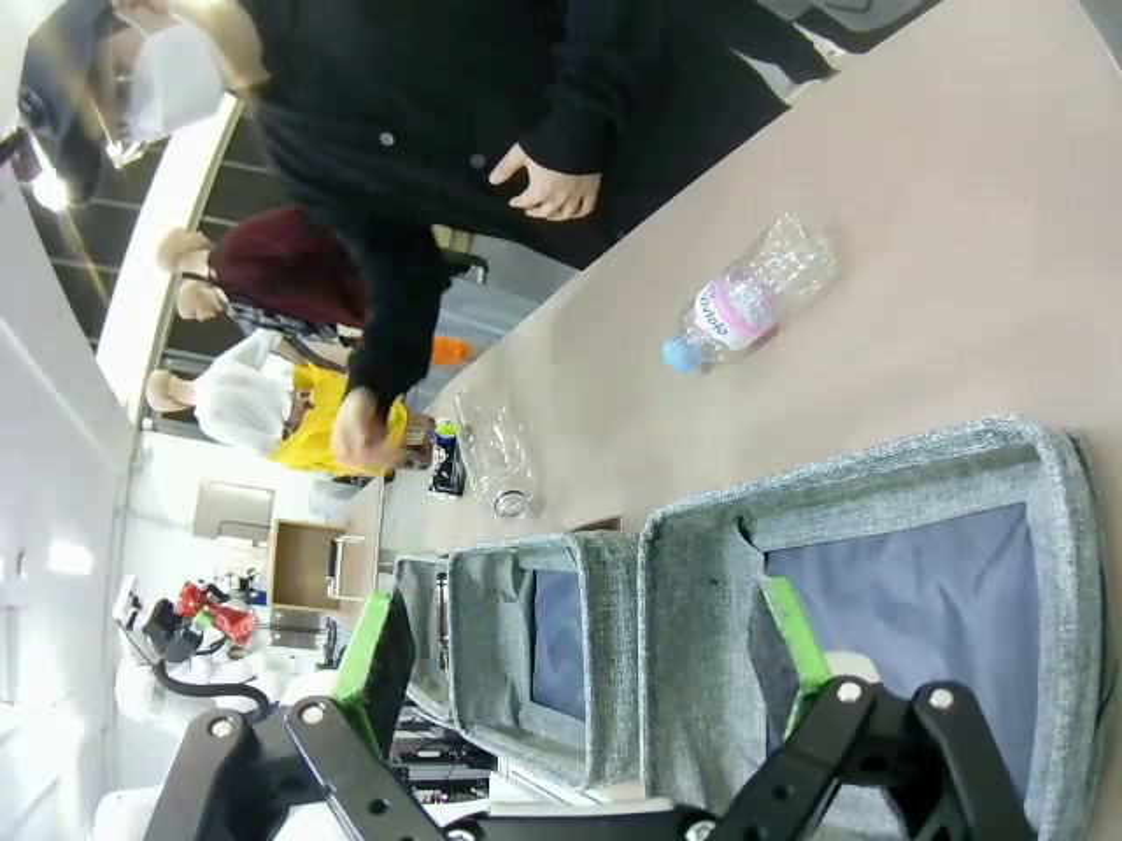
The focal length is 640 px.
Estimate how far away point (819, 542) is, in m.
0.393
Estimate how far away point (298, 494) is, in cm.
523.5
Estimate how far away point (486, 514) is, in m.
0.946
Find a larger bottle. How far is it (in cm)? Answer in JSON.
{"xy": [789, 267], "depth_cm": 41.8}
